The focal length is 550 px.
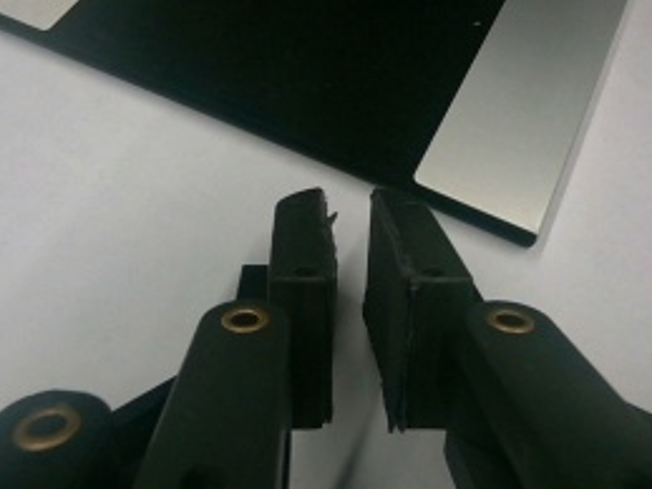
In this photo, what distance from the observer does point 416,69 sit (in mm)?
142

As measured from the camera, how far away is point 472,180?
0.128 meters

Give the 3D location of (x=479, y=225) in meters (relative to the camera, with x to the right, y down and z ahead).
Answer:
(0.034, -0.004, 0.122)

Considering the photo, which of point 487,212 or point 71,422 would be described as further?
point 487,212

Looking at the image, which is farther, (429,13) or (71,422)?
(429,13)

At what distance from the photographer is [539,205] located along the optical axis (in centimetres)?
12.5

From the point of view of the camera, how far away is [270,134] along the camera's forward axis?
13.2 cm

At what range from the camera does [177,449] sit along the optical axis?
0.175ft

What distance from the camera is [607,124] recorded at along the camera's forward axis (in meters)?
0.137

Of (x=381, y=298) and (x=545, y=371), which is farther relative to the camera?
(x=381, y=298)

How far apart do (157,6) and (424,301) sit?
4.78 inches

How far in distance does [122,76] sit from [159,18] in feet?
0.069

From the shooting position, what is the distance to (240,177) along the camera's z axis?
0.128m

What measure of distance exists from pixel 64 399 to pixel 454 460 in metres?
0.053

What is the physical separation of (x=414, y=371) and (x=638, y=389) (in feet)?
0.181

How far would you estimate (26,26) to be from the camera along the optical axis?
5.87 inches

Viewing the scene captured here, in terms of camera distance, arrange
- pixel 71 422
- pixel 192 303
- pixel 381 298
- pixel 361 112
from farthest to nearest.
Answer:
pixel 361 112
pixel 192 303
pixel 381 298
pixel 71 422

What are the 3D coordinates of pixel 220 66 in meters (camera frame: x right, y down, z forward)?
(-0.027, -0.045, 0.140)

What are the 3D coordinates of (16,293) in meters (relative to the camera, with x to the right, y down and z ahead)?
(-0.065, 0.010, 0.112)

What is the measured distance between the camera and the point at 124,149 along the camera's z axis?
0.131 metres

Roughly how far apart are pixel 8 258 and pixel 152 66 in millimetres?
59

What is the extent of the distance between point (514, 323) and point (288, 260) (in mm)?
33

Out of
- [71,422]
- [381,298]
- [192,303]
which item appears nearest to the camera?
[71,422]
